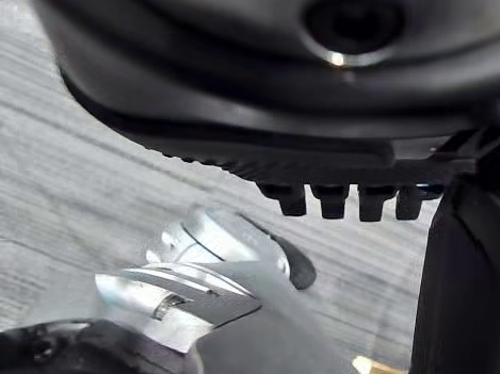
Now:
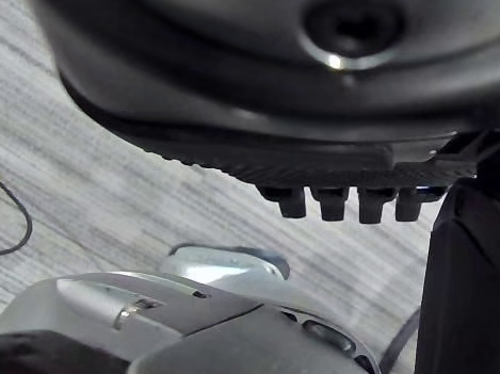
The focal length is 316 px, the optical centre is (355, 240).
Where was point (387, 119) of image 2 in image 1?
on the gripper
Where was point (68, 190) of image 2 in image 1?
[107, 224]
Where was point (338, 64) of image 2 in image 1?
moved
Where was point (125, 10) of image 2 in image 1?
on the gripper
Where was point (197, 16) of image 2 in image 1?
on the gripper
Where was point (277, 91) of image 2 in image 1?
on the gripper
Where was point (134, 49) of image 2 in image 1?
on the gripper
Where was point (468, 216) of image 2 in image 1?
on the gripper
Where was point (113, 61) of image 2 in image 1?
on the gripper
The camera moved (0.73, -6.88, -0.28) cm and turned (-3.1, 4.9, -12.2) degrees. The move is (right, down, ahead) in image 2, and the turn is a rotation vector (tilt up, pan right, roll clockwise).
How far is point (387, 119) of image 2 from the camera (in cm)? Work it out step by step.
Same point in image 1: it moves with the camera, so can't triangulate
Depth by eye ≈ 5.1 cm
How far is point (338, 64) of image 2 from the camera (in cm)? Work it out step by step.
Same point in image 1: it moved, so can't triangulate
Depth by eye ≈ 4.6 cm
